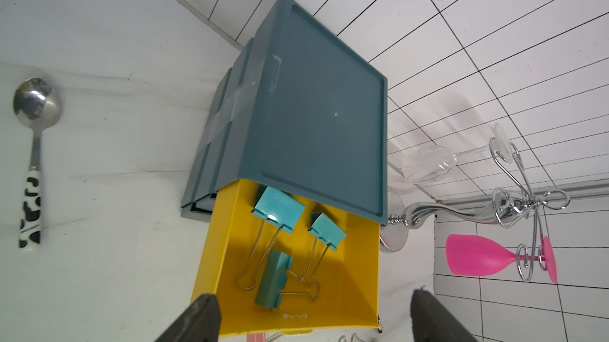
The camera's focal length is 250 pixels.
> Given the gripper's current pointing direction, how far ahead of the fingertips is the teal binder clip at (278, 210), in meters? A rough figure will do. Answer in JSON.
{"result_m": 0.15}
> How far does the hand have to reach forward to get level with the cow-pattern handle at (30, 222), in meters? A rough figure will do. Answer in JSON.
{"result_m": 0.15}
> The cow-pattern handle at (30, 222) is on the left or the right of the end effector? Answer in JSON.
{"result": "left"}
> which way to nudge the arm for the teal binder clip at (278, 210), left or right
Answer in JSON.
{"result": "left"}
